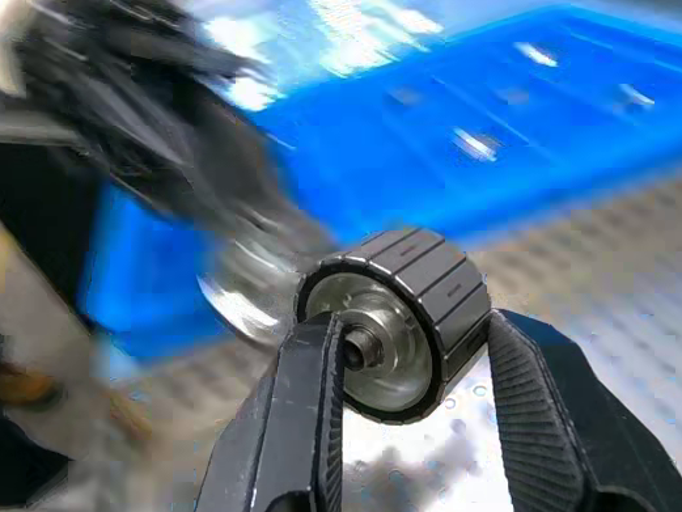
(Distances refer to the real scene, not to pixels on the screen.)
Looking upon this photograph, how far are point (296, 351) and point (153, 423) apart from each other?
0.593ft

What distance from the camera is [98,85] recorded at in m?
0.152

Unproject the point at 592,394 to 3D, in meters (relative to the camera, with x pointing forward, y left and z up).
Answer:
(0.069, -0.034, -0.019)

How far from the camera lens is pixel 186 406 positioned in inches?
9.20

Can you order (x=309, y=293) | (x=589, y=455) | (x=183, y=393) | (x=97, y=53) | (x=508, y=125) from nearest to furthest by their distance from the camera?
(x=589, y=455) < (x=309, y=293) < (x=97, y=53) < (x=183, y=393) < (x=508, y=125)

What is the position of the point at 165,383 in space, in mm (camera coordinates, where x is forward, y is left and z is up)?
(242, 82, -60)

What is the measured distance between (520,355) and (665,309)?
7.06 inches

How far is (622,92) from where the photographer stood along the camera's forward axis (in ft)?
1.120

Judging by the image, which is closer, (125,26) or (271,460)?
(271,460)

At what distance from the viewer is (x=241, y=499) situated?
0.059 metres

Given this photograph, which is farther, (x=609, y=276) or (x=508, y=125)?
(x=508, y=125)

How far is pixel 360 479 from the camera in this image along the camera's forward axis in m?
0.192

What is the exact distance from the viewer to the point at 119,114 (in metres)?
0.151

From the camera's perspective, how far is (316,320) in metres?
0.092

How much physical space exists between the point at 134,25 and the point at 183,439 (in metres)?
0.163

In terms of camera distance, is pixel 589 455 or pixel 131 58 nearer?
pixel 589 455

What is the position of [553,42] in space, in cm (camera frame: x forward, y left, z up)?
(42.3, -17.5, 17.6)

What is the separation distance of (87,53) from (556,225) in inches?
8.83

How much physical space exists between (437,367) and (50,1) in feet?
0.494

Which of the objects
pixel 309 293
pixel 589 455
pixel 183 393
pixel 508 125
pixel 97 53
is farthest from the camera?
pixel 508 125

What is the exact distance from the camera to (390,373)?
0.334 feet

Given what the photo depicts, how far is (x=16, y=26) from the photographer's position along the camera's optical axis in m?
0.155

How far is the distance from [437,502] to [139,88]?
16.7 centimetres
